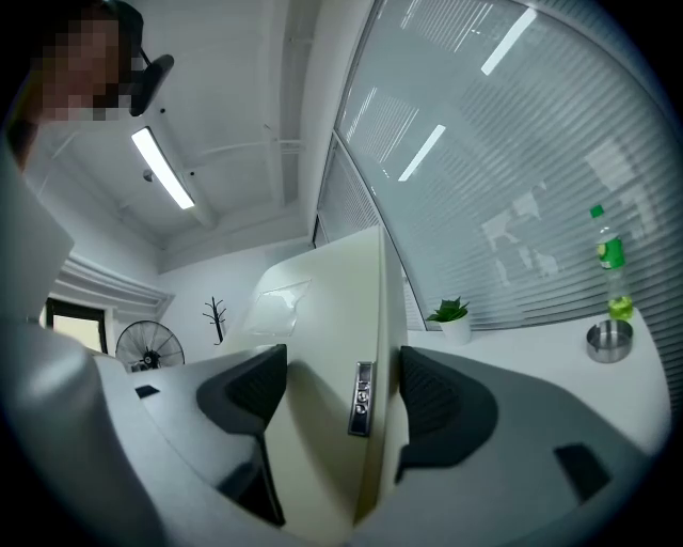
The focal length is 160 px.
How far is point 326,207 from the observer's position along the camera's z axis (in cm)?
176.6

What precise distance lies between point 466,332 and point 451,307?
103 millimetres

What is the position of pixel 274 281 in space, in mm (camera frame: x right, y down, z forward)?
(-78, 14, 175)

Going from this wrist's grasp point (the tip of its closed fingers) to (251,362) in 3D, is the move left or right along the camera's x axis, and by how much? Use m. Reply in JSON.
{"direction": "left", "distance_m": 0.038}

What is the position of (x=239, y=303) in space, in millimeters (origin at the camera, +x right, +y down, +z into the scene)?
(-1600, 541, 2215)

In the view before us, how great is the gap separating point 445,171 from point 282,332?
2.184 ft

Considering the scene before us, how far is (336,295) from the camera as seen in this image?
0.12 m

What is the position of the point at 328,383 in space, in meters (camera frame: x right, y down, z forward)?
(-0.009, 0.067, 0.082)

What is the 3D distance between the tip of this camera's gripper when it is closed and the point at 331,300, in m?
0.03

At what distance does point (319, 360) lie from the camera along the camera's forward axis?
0.314 ft

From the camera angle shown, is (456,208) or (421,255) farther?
(421,255)

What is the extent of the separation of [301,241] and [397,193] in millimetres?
2338

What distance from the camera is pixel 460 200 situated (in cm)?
45.0

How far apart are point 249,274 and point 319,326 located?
9.090 feet

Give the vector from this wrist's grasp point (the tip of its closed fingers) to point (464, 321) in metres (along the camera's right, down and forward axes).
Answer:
(0.389, 0.111, 0.316)

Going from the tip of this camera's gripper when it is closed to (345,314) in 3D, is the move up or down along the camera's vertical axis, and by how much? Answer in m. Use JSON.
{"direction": "up", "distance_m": 0.022}

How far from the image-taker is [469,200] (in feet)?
1.38

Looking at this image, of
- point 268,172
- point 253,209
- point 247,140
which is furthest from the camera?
point 253,209

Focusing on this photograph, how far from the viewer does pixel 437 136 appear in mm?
430

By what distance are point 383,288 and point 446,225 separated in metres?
0.58

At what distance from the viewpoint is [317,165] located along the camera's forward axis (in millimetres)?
1553

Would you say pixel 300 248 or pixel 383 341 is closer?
pixel 383 341

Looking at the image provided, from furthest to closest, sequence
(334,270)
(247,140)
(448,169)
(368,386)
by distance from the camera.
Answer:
1. (247,140)
2. (448,169)
3. (334,270)
4. (368,386)

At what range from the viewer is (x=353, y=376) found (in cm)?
7.8

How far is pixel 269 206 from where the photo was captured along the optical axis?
118.85 inches

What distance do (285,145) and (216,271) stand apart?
2.27 meters
